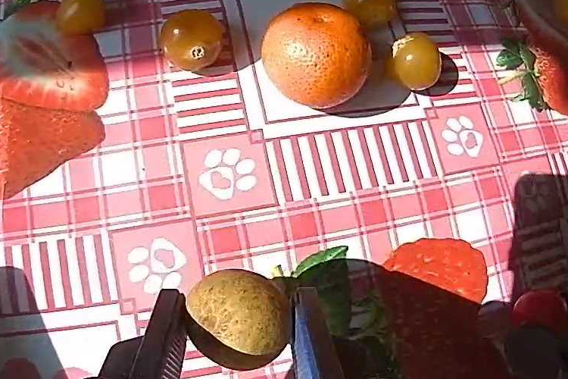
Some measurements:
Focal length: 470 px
Given the orange near [315, 52] and the tan fruit near [239, 312], the object that is smaller in reality is the tan fruit.
Measured along the camera's axes, the move that sends the orange near [315, 52] to where the tan fruit near [239, 312] is comes to 0.025 m left, 0.072 m down and 0.041 m back.
